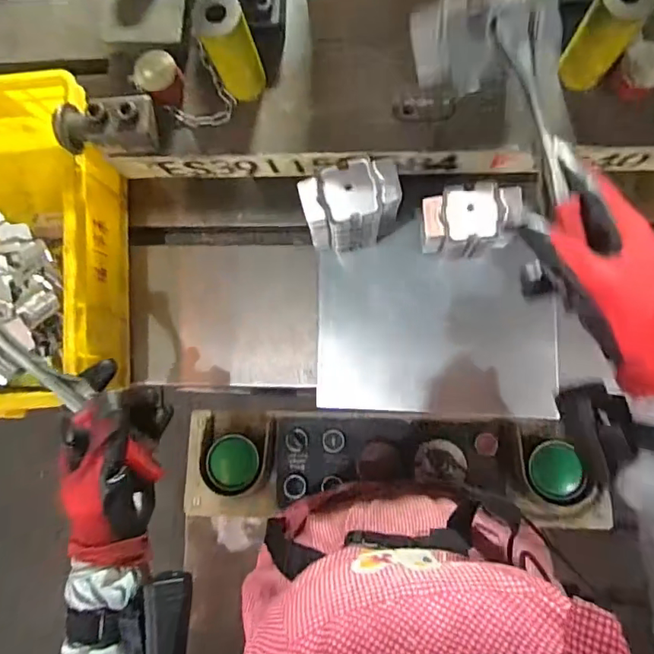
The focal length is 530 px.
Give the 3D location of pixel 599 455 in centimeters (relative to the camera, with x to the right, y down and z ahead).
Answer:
(19.3, 9.1, 37.2)

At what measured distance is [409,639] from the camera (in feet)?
0.886

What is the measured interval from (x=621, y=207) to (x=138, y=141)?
400 mm

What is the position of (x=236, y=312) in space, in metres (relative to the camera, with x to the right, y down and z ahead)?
(-0.107, -0.018, 0.623)

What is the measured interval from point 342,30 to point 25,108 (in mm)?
365

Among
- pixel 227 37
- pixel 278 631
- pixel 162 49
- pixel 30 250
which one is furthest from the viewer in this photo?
pixel 30 250

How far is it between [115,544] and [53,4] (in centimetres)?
70.0

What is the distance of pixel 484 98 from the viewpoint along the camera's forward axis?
46.8cm

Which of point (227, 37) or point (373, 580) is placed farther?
point (227, 37)

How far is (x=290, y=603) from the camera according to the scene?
13.16 inches

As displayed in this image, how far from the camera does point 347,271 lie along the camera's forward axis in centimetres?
61.5

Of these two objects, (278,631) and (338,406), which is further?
(338,406)

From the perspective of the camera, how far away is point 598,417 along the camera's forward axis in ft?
1.184

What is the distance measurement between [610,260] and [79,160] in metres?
0.492

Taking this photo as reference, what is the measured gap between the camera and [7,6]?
683mm

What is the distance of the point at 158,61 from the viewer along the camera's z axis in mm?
486

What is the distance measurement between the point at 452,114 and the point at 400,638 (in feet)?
1.380

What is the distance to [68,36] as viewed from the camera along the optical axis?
2.368ft

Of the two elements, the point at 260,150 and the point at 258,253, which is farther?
the point at 258,253

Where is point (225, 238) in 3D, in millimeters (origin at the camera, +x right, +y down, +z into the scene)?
(-132, -116, 686)

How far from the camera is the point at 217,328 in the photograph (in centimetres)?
62.4

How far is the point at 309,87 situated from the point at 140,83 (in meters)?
0.158

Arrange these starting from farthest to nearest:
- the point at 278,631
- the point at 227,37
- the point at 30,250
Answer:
the point at 30,250, the point at 227,37, the point at 278,631
